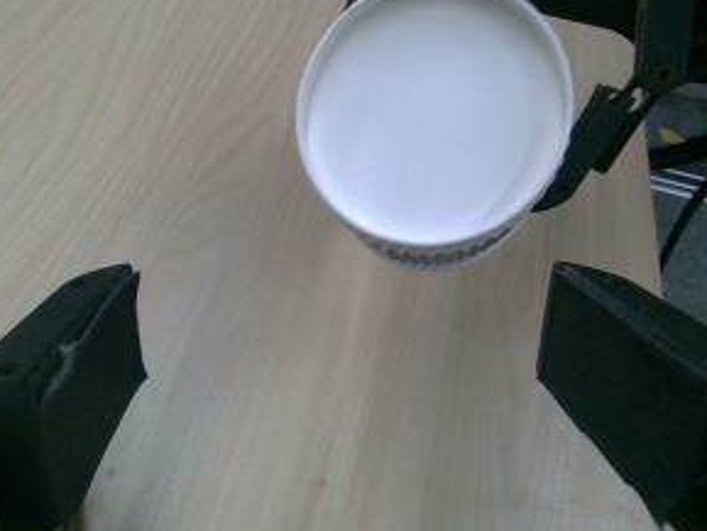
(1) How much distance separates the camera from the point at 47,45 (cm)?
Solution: Estimated at 33.9 centimetres.
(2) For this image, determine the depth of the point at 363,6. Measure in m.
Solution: The depth is 0.117 metres.
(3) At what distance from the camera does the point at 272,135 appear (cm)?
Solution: 32.6 centimetres from the camera.
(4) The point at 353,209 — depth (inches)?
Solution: The camera is 4.7 inches from the point at 353,209.
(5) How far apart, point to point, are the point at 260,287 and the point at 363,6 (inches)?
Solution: I'd say 6.8 inches.
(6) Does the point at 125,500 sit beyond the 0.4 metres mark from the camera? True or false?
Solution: false
